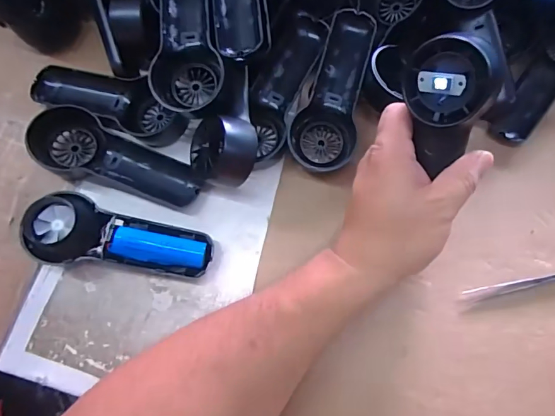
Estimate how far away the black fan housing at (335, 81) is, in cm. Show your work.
Edges: (369, 14), (309, 171)
True size ≈ 15.5 cm
Size in the image = √((369 - 309)² + (171 - 14)²) = 168 px
Focal length ≈ 410 px
Distance = focal length × true size / size in the image = 410 × 15.5 / 168 = 37.8 cm
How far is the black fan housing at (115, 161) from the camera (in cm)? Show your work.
Edges: (31, 122), (192, 202)
True size ≈ 16.2 cm
Size in the image = √((192 - 31)² + (202 - 122)²) = 180 px
Distance = focal length × true size / size in the image = 410 × 16.2 / 180 = 36.9 cm
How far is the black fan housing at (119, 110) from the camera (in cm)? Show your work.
Edges: (39, 72), (187, 128)
True size ≈ 15.0 cm
Size in the image = √((187 - 39)² + (128 - 72)²) = 158 px
Distance = focal length × true size / size in the image = 410 × 15.0 / 158 = 38.9 cm
